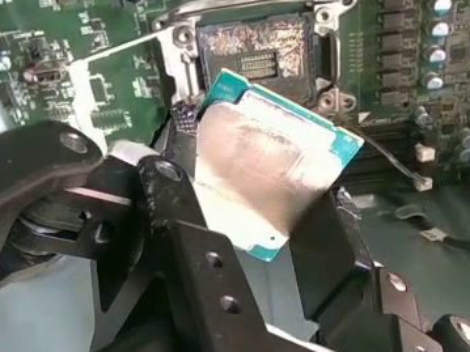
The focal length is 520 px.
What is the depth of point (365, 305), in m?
0.11
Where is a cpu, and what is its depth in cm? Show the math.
Position in the image: (265, 161)
Endpoints: (195, 137), (313, 199)
Apparent size = √((313 - 195)² + (199 - 137)²) = 133 px
Actual size ≈ 3.9 cm
Distance from the camera = focal length × actual size / apparent size = 520 × 3.9 / 133 = 15.2 cm
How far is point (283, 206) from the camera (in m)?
0.15
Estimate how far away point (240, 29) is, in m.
0.26
